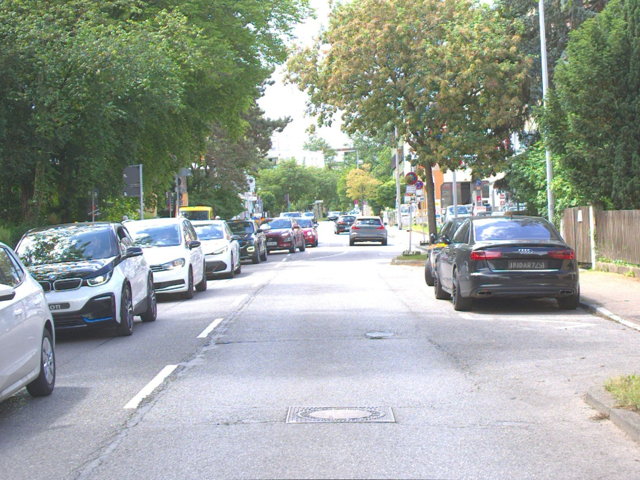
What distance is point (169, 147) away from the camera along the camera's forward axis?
2264 inches

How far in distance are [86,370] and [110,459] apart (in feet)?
18.6

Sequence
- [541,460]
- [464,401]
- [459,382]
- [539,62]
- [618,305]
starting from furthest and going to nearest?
[539,62] → [618,305] → [459,382] → [464,401] → [541,460]

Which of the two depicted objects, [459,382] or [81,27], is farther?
[81,27]

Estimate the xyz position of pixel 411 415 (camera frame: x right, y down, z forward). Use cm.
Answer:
(69, 132, 1037)

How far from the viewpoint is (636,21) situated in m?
29.2

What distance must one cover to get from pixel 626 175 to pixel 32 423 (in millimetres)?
20520

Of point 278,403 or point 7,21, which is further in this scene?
point 7,21

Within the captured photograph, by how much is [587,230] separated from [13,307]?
23.3m

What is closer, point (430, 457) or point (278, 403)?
point (430, 457)

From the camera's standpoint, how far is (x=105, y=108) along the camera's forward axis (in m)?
42.9

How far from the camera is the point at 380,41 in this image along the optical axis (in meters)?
38.1

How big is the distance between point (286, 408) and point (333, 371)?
2.64 metres

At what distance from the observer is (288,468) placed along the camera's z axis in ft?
27.2

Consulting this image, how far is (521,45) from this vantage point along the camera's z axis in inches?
1530

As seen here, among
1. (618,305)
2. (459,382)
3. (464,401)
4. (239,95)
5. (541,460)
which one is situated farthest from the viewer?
(239,95)

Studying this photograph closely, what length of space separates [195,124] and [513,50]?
72.2 feet

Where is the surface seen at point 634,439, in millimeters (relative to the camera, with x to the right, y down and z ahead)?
(2060, 1297, 8962)

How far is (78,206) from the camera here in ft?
173

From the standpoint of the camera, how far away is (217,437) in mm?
9532

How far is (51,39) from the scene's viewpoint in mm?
40055

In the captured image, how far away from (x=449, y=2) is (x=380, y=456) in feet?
107

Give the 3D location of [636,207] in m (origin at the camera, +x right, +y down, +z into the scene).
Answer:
(6.63, -0.69, 28.65)
